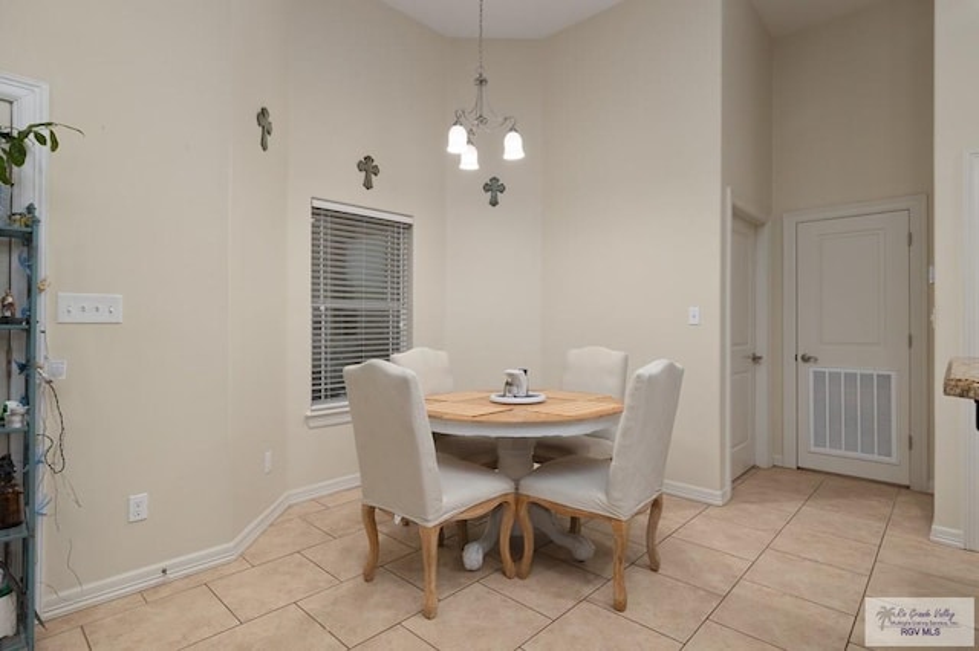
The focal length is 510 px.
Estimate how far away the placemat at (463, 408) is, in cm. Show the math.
Opposite edges: (426, 406), (509, 410)
Real size: about 39.2 cm
Size in the image = sqrt((509 - 426)^2 + (410 - 406)^2) = 83 px
Depth = focal length * real size / size in the image = 510 * 39.2 / 83 = 240.9 cm
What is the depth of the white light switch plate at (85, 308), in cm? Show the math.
Opposite edges: (56, 308), (123, 308)
Real size: about 26.7 cm
Size in the image = 123 - 56 = 67 px
Depth = focal length * real size / size in the image = 510 * 26.7 / 67 = 203.2 cm
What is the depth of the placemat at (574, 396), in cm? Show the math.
Opposite edges: (545, 397), (615, 397)
Real size: about 39.2 cm
Size in the image = 615 - 545 = 70 px
Depth = focal length * real size / size in the image = 510 * 39.2 / 70 = 285.6 cm
